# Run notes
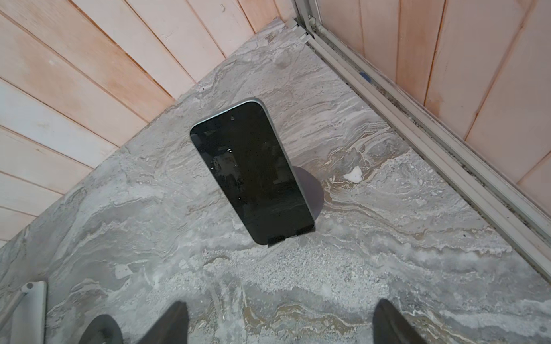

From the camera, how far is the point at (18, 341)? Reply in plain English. Its depth is about 16.7 inches.
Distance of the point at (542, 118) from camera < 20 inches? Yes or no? Yes
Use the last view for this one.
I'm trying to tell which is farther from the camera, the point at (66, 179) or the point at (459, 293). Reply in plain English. Probably the point at (66, 179).
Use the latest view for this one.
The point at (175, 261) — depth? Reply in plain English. Depth: 14.8 inches.
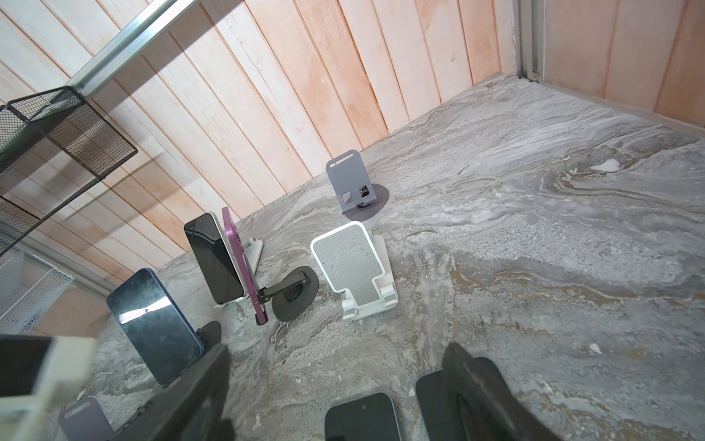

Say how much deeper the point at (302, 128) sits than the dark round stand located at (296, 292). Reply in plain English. 6.6 inches, approximately.
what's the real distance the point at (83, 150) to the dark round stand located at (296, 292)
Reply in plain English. Somewhere around 22.3 inches.
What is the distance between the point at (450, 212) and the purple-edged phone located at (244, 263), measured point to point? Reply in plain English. Around 10.7 inches.
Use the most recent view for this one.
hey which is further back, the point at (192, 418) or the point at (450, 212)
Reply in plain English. The point at (450, 212) is more distant.
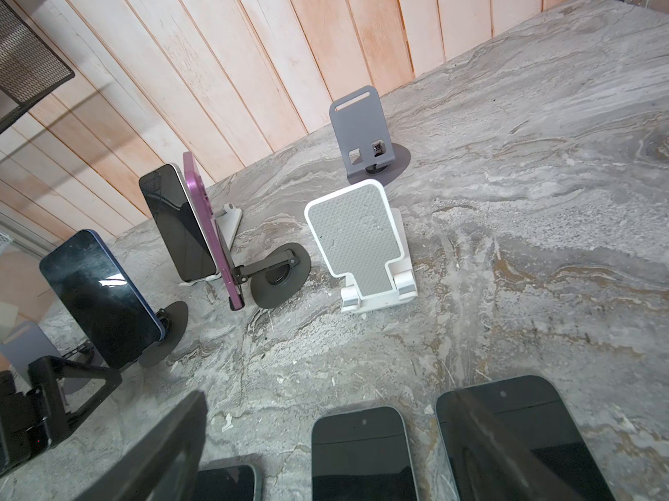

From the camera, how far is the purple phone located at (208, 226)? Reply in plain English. Estimated at 9.2 inches.
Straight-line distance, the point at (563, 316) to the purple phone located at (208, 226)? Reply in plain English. Straight line: 10.7 inches.
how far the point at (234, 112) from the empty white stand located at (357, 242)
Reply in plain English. They're about 15.8 inches apart.
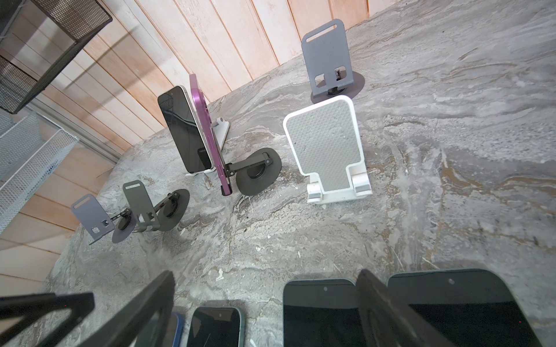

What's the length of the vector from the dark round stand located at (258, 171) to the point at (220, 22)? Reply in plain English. Somewhere around 13.4 inches.
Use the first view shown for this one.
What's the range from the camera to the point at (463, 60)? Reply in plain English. Estimated at 10.3 inches.
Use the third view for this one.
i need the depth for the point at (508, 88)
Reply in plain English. It's roughly 13.8 inches from the lens.
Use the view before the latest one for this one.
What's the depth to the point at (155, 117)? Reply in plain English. Looks like 19.5 inches.
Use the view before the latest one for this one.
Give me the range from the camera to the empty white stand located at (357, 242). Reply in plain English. It's about 9.0 inches away.
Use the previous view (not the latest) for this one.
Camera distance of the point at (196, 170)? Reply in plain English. Depth: 9.0 inches.
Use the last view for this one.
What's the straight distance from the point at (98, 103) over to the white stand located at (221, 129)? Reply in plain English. I'd say 18.5 inches.
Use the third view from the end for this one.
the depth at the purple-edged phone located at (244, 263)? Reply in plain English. It's 11.6 inches away.
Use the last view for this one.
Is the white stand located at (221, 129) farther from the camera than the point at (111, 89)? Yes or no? No
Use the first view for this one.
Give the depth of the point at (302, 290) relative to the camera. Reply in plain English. Close to 11.8 inches.
